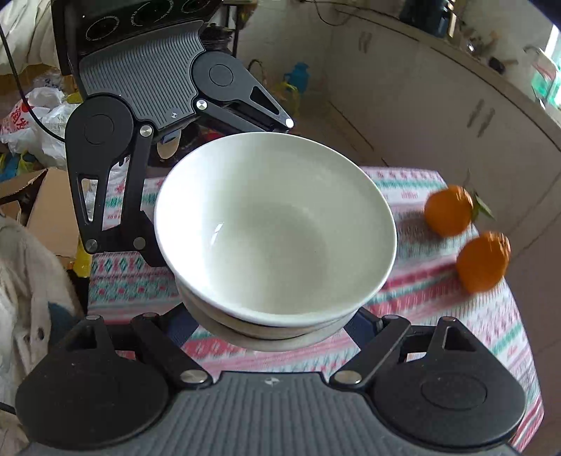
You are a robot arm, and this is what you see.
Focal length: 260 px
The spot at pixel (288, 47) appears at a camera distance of 1375 millimeters.
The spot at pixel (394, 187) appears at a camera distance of 395 millimeters.
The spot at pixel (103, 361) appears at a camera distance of 54 millimeters.
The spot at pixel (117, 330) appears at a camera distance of 86 millimeters.
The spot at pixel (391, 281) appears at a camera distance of 291 millimeters.
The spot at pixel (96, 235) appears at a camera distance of 118 millimeters.
